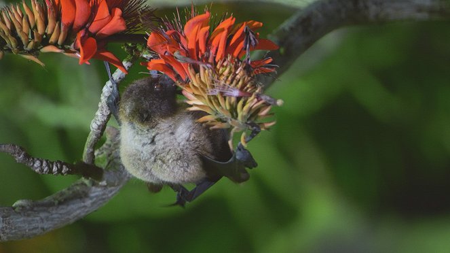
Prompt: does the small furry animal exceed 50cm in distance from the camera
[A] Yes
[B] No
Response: A

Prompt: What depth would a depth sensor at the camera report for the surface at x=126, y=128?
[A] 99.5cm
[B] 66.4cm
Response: A

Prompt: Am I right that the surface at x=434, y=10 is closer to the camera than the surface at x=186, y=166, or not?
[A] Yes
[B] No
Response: B

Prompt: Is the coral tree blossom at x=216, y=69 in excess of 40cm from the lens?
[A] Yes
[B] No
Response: A

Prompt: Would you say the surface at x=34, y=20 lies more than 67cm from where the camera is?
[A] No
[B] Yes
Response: B

